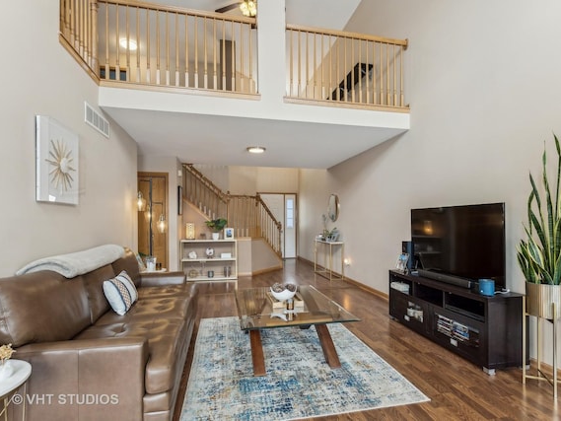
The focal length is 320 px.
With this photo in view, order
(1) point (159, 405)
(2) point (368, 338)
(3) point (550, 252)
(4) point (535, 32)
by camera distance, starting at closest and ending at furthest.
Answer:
(1) point (159, 405), (3) point (550, 252), (4) point (535, 32), (2) point (368, 338)

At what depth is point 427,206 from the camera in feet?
12.6

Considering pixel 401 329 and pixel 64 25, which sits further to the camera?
pixel 401 329

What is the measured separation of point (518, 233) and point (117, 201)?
4.42 m

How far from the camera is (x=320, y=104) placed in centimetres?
382

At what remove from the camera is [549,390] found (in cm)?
216

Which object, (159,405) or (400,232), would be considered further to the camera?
(400,232)

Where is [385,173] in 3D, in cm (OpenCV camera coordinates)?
(164, -58, 482)

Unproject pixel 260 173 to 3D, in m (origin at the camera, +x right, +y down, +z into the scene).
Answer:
(-0.60, -1.18, 9.95)

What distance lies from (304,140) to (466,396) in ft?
11.8

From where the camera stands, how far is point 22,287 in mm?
1822

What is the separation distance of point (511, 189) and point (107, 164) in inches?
165

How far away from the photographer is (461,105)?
3274 millimetres

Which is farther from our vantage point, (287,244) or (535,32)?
(287,244)

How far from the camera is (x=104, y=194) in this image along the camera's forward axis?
3.68 m

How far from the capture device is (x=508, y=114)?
2.74m

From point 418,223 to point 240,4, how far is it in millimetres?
4315

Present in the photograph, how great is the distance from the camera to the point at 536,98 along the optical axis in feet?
8.17

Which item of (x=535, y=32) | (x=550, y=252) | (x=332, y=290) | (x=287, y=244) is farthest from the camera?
(x=287, y=244)

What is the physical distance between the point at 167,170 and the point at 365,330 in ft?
15.0

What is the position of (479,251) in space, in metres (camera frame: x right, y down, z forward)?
(1.78, 0.37, 2.75)

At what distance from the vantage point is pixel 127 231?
4.58 m

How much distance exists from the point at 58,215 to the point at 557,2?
168 inches
